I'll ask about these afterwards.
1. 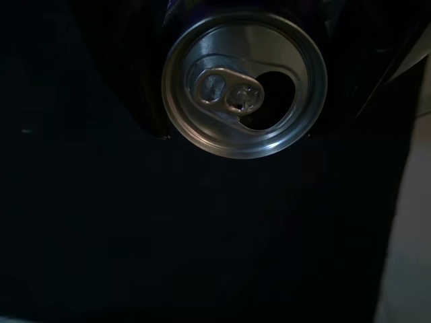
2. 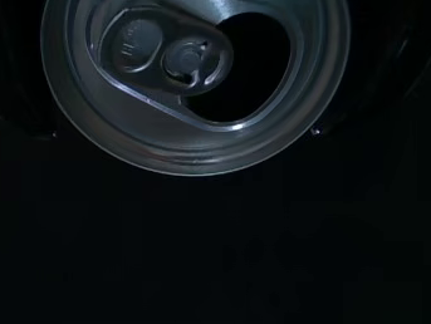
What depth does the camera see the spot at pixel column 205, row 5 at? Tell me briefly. 8.1 centimetres.
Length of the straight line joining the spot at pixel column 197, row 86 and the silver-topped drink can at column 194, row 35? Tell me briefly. approx 0.9 centimetres
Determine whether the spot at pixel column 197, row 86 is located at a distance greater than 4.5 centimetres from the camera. Yes.
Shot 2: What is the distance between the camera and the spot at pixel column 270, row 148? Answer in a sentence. The camera is 10.1 centimetres from the spot at pixel column 270, row 148.
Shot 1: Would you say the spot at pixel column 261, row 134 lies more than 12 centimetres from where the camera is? No.
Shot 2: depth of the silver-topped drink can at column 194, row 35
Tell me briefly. Estimated at 8.3 centimetres.
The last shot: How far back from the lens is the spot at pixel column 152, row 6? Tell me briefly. Approximately 7.9 centimetres.
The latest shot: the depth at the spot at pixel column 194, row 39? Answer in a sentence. That's 8.4 centimetres.
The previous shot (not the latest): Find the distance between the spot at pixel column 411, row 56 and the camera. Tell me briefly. Somewhere near 7.2 centimetres.
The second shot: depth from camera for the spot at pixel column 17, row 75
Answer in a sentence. The depth is 8.0 centimetres.
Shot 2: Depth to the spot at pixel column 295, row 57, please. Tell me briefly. About 8.7 centimetres.
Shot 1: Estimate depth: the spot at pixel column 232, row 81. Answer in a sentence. I'd estimate 7.7 centimetres.
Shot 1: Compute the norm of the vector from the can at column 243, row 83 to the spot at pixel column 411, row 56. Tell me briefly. Around 4.5 centimetres.
